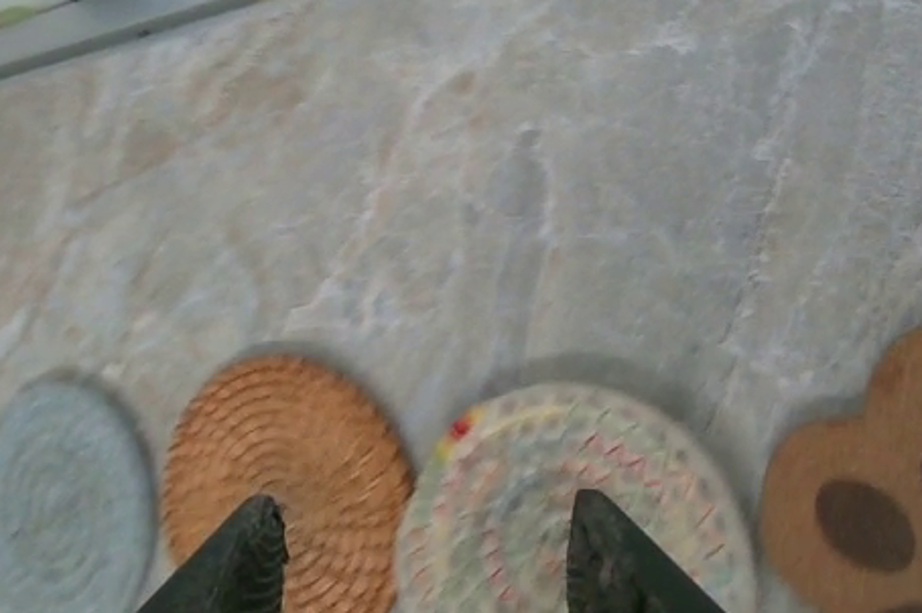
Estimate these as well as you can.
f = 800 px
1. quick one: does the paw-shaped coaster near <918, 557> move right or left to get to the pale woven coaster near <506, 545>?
Left
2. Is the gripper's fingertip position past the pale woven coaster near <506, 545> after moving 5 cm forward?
No
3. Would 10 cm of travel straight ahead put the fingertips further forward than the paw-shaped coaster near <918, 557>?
Yes
